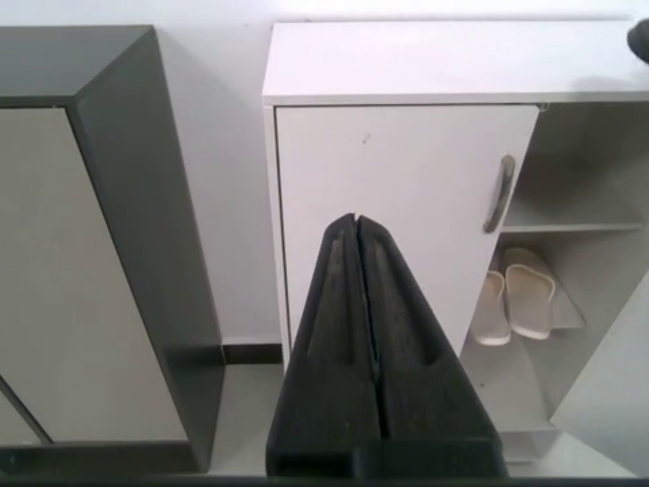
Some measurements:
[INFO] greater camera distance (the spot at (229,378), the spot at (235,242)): The spot at (229,378).
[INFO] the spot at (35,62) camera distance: 436 mm.
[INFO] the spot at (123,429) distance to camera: 675 mm.
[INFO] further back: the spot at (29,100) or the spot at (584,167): The spot at (584,167).
